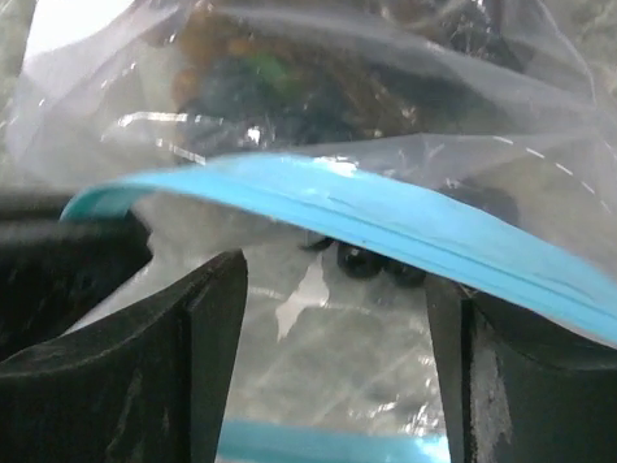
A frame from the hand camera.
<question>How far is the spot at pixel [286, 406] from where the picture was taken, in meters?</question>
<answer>0.225 m.</answer>
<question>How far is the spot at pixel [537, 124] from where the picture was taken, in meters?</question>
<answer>0.169 m.</answer>
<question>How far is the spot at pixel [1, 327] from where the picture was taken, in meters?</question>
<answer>0.099 m.</answer>
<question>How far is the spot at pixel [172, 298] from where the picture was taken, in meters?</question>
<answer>0.108 m.</answer>
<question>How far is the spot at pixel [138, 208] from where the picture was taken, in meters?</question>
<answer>0.109 m.</answer>
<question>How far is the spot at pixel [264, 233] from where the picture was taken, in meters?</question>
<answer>0.237 m.</answer>
